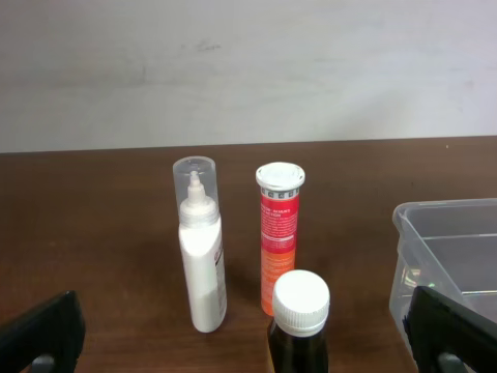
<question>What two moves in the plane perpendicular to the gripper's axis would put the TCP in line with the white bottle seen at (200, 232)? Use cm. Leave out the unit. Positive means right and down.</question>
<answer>-3, 6</answer>
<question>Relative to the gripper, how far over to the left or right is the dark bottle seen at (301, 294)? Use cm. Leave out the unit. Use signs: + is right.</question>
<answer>3</answer>
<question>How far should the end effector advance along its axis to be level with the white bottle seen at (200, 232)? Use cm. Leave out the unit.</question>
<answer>13</answer>
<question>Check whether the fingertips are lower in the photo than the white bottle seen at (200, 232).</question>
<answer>yes</answer>
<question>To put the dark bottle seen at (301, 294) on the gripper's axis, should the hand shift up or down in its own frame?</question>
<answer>down</answer>
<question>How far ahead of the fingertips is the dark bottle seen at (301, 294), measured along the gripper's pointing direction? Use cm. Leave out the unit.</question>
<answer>6</answer>
